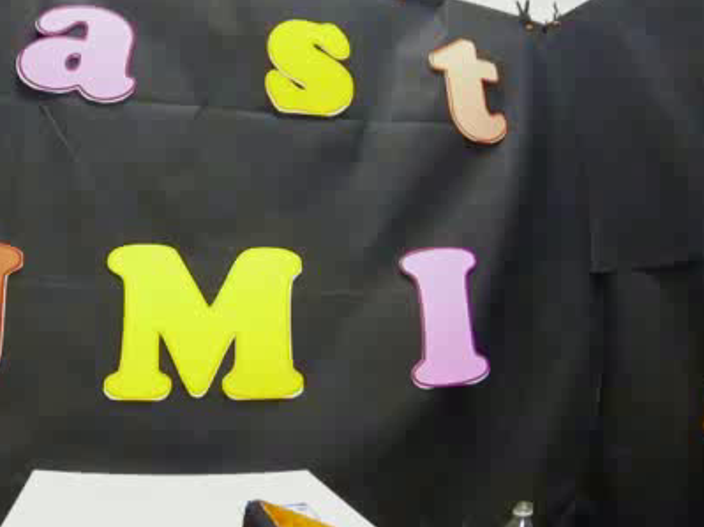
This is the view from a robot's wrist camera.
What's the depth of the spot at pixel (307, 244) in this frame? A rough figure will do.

975mm

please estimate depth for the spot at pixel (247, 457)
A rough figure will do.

866mm

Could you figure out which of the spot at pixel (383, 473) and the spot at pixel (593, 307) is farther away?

the spot at pixel (593, 307)

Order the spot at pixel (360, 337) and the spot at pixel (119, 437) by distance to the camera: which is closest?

the spot at pixel (119, 437)

